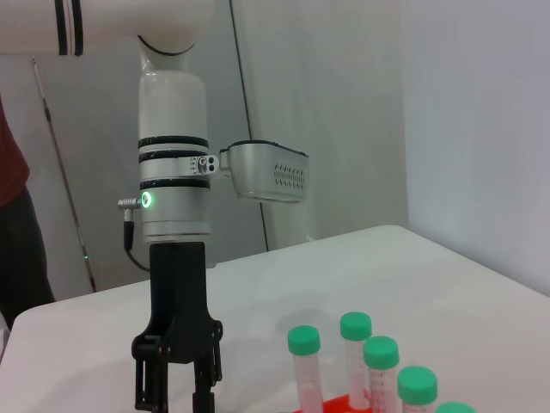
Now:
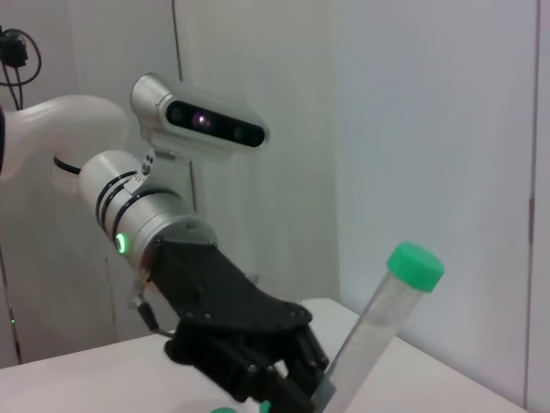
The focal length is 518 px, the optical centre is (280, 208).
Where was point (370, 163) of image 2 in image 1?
[445, 78]
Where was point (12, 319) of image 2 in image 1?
[85, 255]
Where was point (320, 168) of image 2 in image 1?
[384, 91]
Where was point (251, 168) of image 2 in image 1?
[309, 97]
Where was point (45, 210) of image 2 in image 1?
[107, 149]
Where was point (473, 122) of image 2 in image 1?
out of view
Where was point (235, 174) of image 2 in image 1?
[293, 105]
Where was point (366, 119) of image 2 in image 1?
[440, 28]
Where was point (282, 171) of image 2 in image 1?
[342, 98]
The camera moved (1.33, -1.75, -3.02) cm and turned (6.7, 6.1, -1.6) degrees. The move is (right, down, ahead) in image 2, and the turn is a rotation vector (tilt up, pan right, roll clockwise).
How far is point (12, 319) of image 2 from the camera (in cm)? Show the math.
In image 1: (85, 255)
Lens distortion: small
Without the rotation = (85, 255) rotated by (-6.7, -6.1, 1.6) degrees = (13, 314)
Disparity in y = 314 - 319 = -5 px, too small to triangulate
Depth ≈ 160.4 cm
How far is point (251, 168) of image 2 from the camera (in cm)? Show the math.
In image 1: (309, 97)
Lens distortion: small
Without the rotation = (309, 97) rotated by (-6.7, -6.1, 1.6) degrees = (256, 159)
Disparity in y = 159 - 168 = -9 px, too small to triangulate
Depth ≈ 130.3 cm
